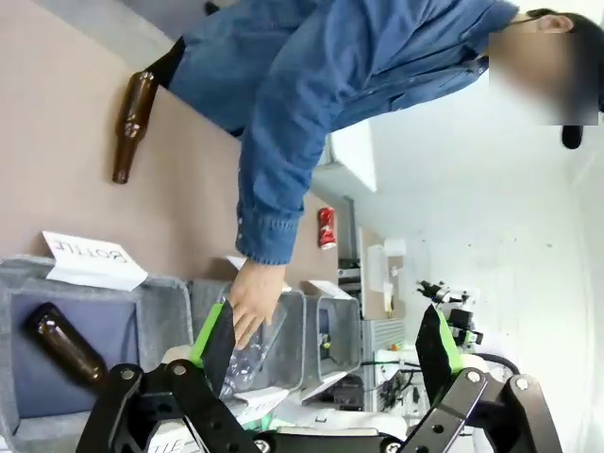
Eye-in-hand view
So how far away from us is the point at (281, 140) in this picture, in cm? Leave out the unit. 46.1
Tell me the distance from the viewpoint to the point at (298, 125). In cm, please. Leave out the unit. 45.1
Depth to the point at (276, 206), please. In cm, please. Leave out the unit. 48.5
